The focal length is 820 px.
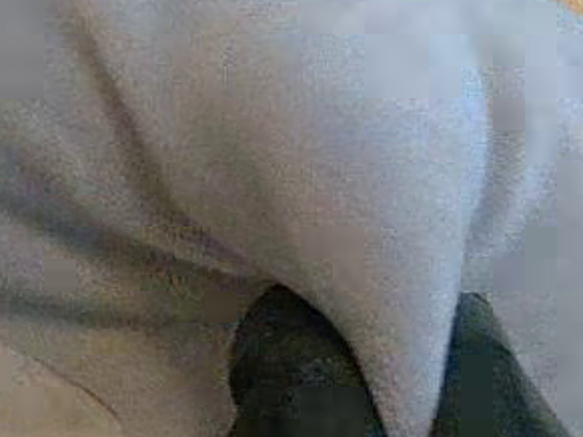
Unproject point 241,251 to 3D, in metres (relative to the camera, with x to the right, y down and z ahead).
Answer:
(-0.005, 0.004, 0.091)

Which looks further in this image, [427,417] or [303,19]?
[303,19]

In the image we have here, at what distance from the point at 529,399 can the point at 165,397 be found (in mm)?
59

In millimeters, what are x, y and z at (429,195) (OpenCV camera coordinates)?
(14, -2, 81)

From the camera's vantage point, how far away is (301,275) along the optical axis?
0.261 ft

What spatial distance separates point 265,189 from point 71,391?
0.176ft

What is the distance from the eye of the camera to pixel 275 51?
9.1 cm

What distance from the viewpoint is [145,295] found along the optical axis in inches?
4.40

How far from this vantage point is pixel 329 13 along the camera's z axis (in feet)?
0.31

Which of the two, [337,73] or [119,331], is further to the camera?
[119,331]

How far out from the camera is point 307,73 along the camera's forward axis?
0.09 meters

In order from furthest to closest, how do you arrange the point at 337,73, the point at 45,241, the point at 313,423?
the point at 45,241, the point at 337,73, the point at 313,423

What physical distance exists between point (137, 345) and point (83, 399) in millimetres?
12

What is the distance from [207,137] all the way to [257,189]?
11mm

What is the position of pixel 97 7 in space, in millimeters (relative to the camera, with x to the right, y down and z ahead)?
(-24, -26, 104)

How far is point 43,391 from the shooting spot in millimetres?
121

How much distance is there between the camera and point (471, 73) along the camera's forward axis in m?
0.10

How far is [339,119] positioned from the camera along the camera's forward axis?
0.273 ft

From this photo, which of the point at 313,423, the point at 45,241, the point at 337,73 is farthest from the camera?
the point at 45,241

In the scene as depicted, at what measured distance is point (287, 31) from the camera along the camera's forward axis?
92mm

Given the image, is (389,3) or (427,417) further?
(389,3)

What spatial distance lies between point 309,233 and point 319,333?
0.01m
